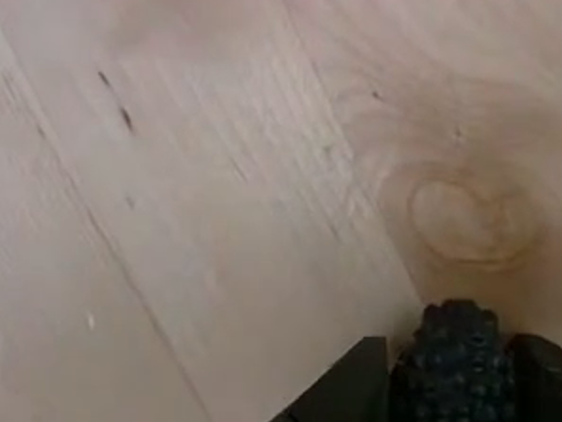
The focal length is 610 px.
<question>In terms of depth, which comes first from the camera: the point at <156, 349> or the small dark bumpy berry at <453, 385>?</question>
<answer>small dark bumpy berry at <453, 385></answer>
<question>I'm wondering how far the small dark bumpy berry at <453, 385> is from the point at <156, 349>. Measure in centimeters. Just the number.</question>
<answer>5.2</answer>
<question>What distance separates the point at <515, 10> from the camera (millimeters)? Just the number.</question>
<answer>84</answer>
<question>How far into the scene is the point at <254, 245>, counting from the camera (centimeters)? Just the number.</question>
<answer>10.1</answer>
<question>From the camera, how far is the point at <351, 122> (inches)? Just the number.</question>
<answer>3.7</answer>
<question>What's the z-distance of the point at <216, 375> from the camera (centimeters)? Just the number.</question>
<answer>10.6</answer>
